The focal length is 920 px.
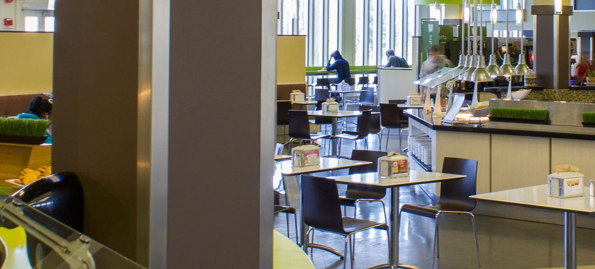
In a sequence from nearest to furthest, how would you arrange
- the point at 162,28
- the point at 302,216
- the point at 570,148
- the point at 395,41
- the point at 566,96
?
the point at 162,28, the point at 302,216, the point at 570,148, the point at 566,96, the point at 395,41

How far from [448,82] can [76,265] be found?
965cm

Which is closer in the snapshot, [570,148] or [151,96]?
[151,96]

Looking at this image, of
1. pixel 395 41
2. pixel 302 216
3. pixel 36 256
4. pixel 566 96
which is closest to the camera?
pixel 36 256

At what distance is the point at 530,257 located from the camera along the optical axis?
718 cm

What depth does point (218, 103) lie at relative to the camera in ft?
7.90

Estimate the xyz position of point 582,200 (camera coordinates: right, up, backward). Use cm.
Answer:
(173, -40, -543)

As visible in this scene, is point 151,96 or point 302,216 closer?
point 151,96

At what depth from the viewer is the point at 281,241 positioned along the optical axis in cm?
405

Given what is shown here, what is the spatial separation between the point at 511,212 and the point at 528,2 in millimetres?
15095

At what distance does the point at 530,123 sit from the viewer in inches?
361

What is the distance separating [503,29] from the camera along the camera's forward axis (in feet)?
79.9

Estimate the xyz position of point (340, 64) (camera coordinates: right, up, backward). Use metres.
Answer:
(0.93, 1.49, -19.67)

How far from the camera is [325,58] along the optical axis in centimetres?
2569

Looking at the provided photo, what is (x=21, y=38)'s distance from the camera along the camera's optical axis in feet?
42.3

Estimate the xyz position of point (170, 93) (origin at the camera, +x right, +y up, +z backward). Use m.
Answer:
(-0.30, 0.10, -2.31)

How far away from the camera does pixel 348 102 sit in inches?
786

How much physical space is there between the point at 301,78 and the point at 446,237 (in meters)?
8.63

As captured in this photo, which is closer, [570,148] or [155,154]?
[155,154]

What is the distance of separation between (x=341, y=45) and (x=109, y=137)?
23.8m

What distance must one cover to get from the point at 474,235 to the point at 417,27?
2139 centimetres

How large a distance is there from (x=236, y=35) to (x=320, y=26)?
2295 cm

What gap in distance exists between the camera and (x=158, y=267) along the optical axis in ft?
7.57
